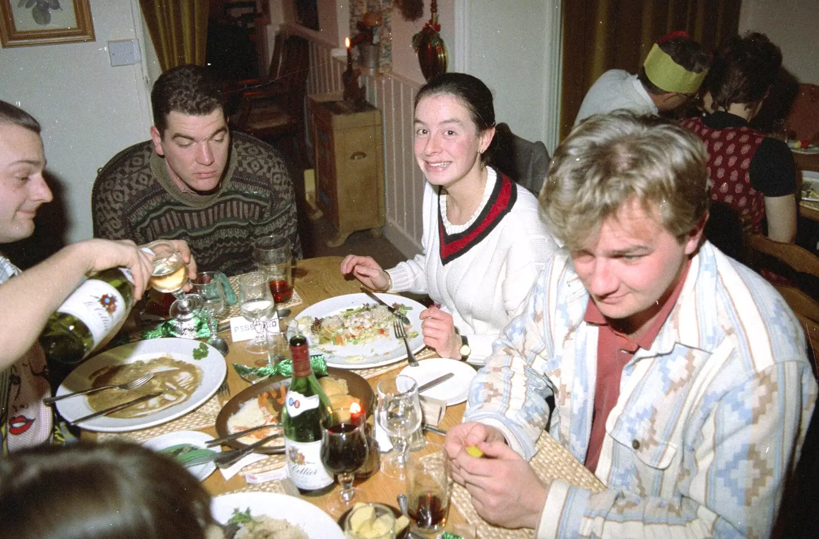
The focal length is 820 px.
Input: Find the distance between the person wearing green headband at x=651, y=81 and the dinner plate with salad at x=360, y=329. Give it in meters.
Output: 1.59 m.
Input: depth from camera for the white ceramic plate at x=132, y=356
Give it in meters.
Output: 1.67 m.
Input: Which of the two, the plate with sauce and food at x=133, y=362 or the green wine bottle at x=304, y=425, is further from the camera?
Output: The plate with sauce and food.
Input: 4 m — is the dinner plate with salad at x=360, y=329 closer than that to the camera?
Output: Yes.
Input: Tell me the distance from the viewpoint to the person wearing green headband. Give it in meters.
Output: 2.77 m.
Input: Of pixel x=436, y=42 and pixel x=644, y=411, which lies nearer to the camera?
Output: Pixel x=644, y=411.
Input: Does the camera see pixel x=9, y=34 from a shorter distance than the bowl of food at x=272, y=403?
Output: No.
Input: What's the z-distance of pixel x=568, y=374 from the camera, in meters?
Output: 1.46 m.
